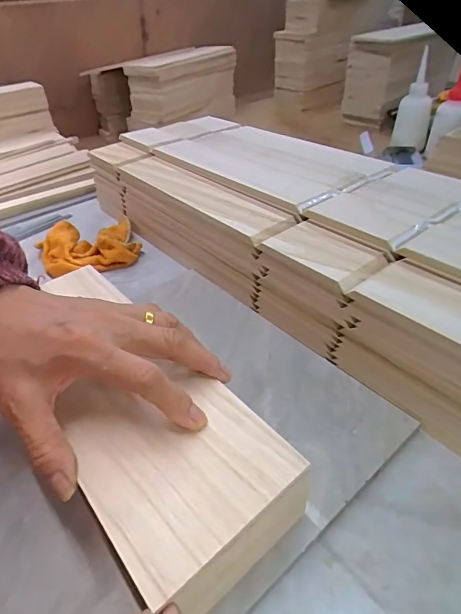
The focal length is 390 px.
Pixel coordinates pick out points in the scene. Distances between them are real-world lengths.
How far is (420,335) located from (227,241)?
205 mm

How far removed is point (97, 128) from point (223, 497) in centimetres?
105.5

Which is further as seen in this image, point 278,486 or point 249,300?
point 249,300

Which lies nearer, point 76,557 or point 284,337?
point 76,557

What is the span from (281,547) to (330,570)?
0.031m

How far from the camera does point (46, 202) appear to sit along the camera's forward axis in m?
0.692

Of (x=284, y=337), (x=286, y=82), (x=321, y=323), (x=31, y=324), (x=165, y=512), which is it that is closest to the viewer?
(x=165, y=512)

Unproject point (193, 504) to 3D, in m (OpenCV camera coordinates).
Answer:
(-0.019, 0.101, 0.202)

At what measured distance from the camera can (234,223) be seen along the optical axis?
0.380m

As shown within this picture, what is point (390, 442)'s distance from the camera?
28.5 cm

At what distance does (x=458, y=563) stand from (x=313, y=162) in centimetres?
41.0

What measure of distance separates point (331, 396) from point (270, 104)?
3.412 feet

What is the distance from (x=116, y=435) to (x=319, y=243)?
22.6cm

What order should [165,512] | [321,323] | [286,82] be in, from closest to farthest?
[165,512]
[321,323]
[286,82]

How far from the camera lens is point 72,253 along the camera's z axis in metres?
0.515

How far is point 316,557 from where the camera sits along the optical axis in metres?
0.241

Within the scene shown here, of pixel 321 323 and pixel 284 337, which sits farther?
pixel 284 337

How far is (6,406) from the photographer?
0.214 meters

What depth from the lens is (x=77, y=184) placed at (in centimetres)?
71.4

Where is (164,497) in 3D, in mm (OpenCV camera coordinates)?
(-34, 99, 205)

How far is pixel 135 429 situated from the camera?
23.8cm

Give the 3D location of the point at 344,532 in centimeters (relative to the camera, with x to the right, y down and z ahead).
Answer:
(7.3, 14.4, 25.1)

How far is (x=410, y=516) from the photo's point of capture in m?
0.257
